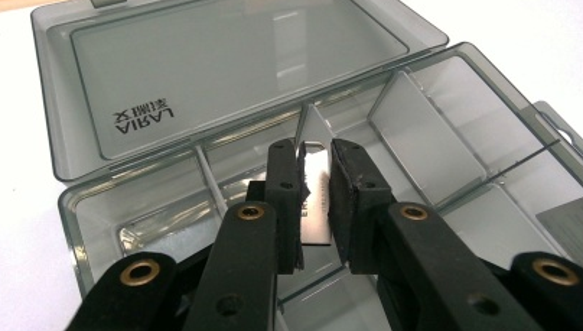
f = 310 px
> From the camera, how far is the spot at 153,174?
approx. 12.7 cm
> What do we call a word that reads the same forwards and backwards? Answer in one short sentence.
It's called a palindrome.
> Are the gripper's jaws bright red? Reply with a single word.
No
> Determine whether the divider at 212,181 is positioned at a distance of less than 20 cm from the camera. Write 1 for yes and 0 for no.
1
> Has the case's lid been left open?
Yes, it's open.
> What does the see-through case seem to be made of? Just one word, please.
Plastic
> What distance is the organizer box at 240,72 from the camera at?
approx. 17.9 cm
